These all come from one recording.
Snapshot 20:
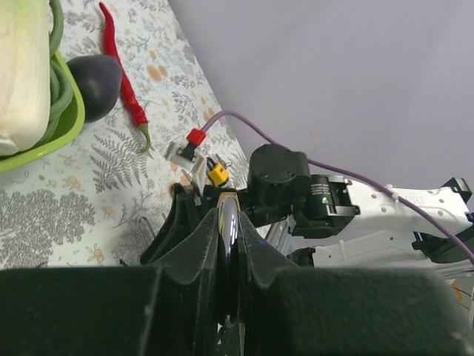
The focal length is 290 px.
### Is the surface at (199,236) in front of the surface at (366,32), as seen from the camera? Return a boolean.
True

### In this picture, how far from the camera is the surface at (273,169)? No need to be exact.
Roughly 319 mm

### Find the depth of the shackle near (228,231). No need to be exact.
Roughly 111 mm

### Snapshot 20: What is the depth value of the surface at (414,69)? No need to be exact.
Roughly 687 mm

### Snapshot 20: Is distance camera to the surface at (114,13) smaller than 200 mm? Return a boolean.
False

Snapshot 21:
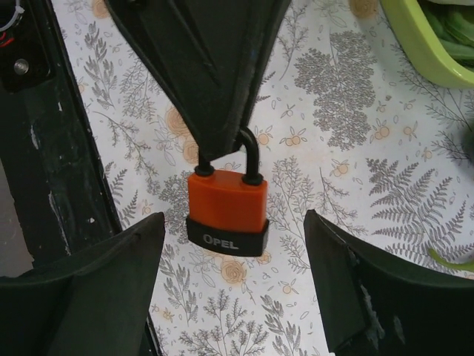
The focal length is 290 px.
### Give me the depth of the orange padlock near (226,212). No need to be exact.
Roughly 146 mm

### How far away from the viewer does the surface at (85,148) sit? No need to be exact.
Roughly 363 mm

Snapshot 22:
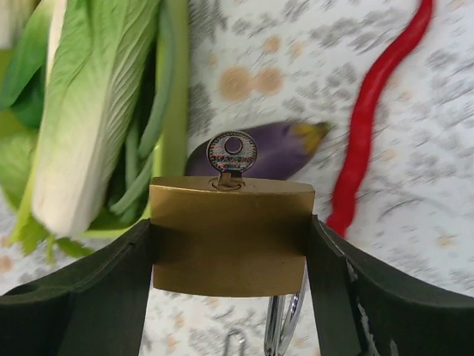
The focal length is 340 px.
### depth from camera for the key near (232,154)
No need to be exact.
Roughly 138 mm

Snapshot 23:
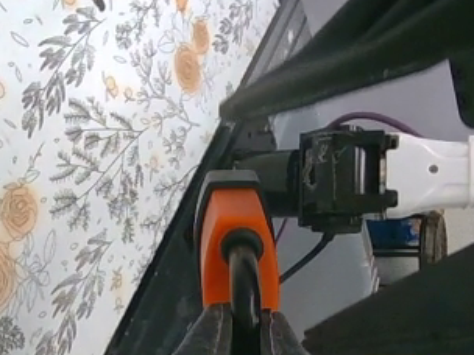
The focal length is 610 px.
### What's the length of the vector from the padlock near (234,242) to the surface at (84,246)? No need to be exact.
Roughly 255 mm

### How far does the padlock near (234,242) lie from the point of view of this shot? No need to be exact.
Roughly 149 mm

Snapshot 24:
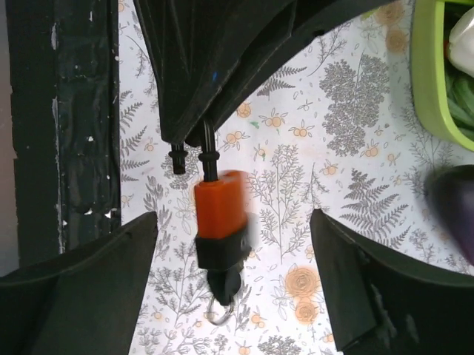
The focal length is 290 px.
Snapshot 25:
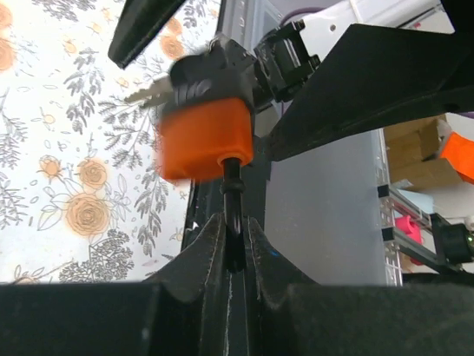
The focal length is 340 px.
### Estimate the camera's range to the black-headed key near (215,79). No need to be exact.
Roughly 147 mm

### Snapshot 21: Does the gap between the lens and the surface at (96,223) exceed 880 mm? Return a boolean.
False

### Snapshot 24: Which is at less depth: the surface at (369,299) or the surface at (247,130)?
The surface at (369,299)

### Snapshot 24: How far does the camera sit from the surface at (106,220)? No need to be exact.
Roughly 373 mm

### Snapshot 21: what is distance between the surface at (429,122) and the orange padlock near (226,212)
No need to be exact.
Roughly 280 mm

